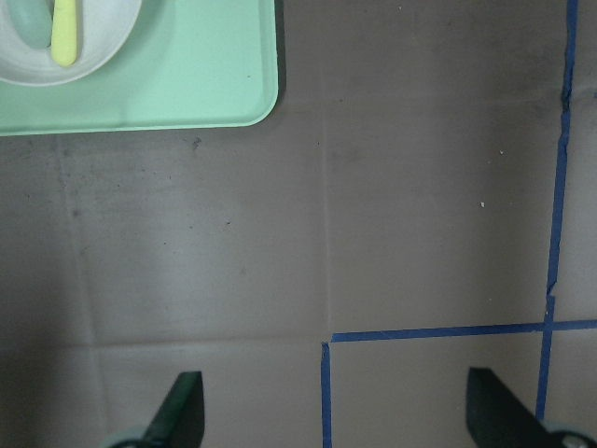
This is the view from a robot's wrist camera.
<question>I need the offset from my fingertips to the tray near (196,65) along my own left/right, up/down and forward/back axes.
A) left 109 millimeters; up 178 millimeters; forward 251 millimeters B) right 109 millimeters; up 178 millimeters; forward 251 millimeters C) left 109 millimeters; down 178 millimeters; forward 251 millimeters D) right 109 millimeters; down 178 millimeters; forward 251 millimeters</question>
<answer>A</answer>
